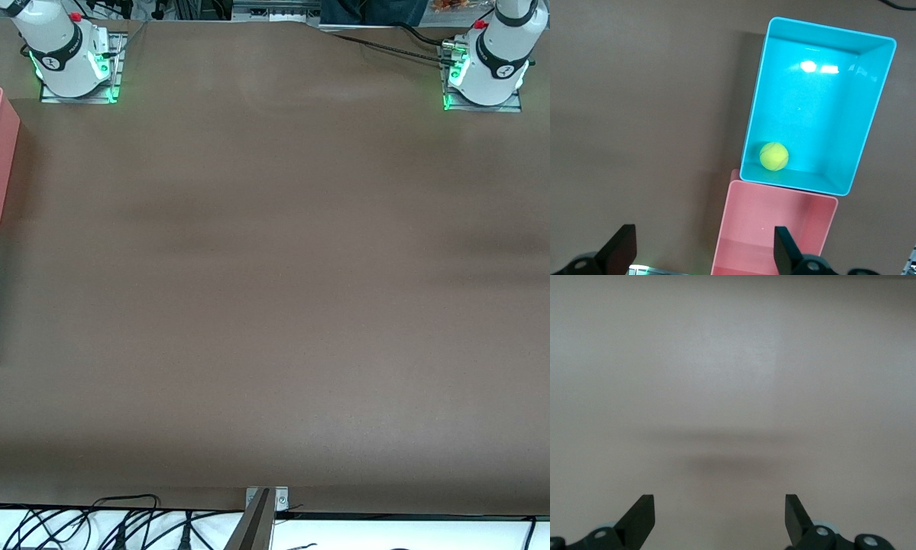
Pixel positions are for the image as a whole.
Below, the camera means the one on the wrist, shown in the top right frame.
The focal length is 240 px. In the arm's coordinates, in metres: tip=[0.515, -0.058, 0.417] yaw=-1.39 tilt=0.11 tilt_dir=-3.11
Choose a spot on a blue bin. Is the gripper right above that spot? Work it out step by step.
Blue bin: at (871, 113)
Where the gripper would land: (718, 131)
Error right in the image ≈ 0.306 m
Error up in the image ≈ 0.052 m
Image right, in the arm's axes = (cos(yaw), sin(yaw)) = (cos(-1.39), sin(-1.39)) = (0.180, -0.984)
Image up, in the arm's axes = (-sin(yaw), cos(yaw)) = (0.984, 0.180)
Move = error right × image right + error up × image up = 0.306 × (0.180, -0.984) + 0.052 × (0.984, 0.180) = (0.106, -0.292) m
Goal = tip + move = (0.515, -0.058) + (0.106, -0.292) = (0.621, -0.350) m
Distance to move = √(0.106² + (-0.292)²) = 0.311 m
Lined up (within 0.02 m)? 0.311 ≥ 0.02, so no
